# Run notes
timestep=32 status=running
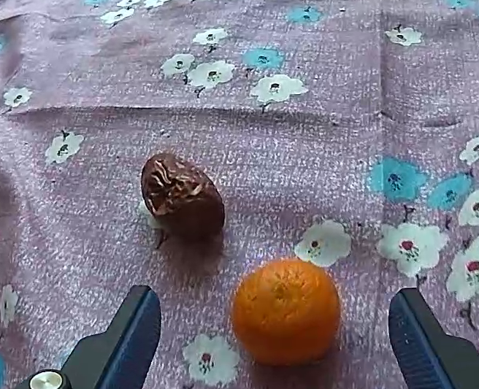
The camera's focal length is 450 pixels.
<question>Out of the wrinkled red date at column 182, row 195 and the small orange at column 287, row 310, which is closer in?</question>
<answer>the small orange</answer>
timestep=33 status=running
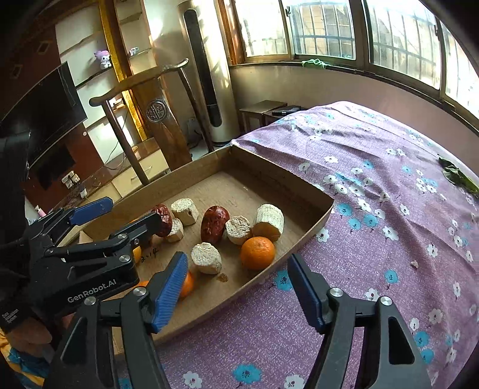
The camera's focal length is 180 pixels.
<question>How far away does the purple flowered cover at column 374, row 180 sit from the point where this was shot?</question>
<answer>about 24.3 cm</answer>
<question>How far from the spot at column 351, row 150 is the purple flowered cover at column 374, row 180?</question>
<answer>about 9.6 cm</answer>
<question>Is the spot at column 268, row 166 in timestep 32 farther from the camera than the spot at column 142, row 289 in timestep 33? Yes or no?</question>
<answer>yes</answer>
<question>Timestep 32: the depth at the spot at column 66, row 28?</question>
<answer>about 32.1 cm</answer>
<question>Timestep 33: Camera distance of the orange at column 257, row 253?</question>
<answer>about 16.9 cm</answer>
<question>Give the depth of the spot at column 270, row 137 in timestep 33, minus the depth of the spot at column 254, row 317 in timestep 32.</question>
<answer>23.5 cm</answer>
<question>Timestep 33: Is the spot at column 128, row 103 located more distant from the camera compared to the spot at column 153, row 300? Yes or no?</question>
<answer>yes</answer>
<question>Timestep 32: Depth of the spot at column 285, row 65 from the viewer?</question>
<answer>about 23.6 cm</answer>
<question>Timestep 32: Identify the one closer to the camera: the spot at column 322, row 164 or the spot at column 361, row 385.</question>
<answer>the spot at column 361, row 385</answer>
